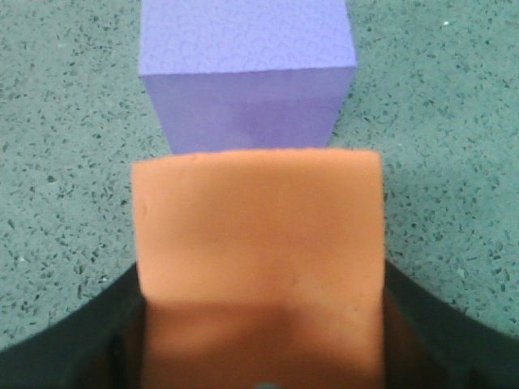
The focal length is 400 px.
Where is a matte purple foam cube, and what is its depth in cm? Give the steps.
Position in the image: (240, 73)
Edges: (141, 76), (353, 76)
Size in pixels = 353 - 141 = 212 px
True size ≈ 5.9 cm
Depth = focal length · true size / size in pixels = 400 · 5.9 / 212 = 11.1 cm
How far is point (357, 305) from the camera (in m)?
0.086
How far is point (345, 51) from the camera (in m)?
0.111
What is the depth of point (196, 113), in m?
0.127
